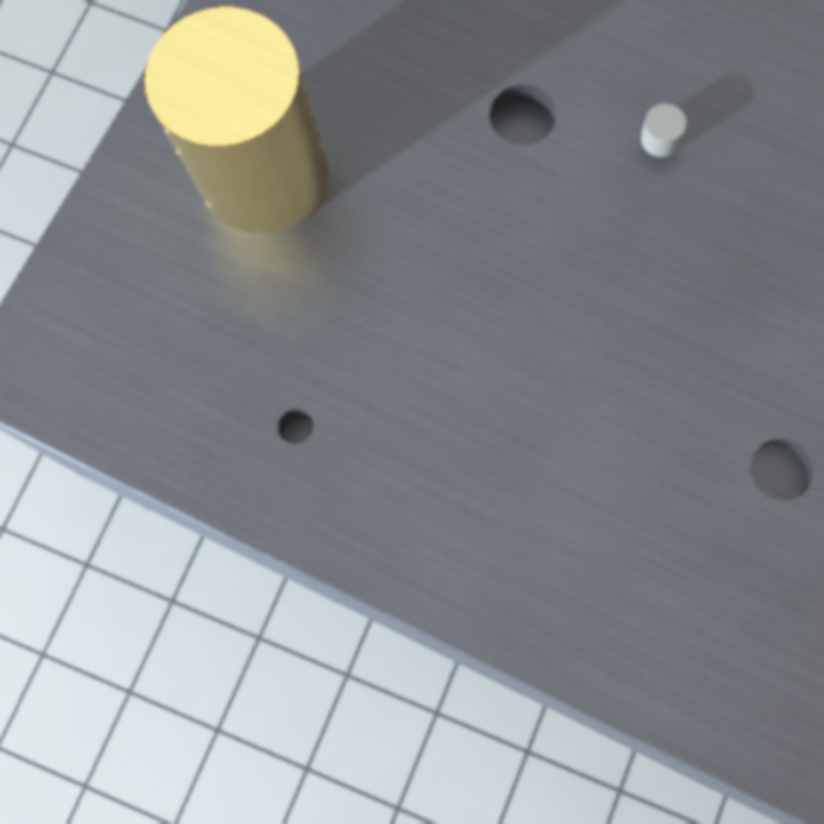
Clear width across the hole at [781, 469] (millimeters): 12
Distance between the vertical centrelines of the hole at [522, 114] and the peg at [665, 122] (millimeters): 29
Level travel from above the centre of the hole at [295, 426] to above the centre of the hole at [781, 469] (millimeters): 94
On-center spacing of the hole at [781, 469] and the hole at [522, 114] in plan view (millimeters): 90
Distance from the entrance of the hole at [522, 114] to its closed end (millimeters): 7
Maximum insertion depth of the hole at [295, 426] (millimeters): 7
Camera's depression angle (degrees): 75
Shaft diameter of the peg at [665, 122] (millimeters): 8
